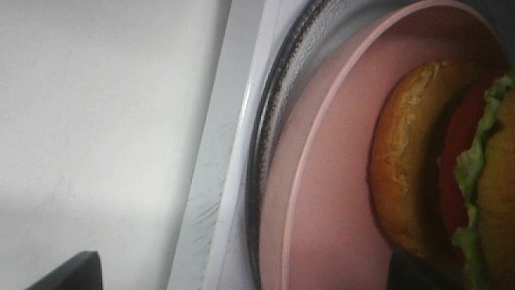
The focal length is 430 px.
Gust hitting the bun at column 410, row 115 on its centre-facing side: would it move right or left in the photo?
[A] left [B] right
[B]

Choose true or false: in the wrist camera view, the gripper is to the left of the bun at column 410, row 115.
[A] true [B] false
[A]

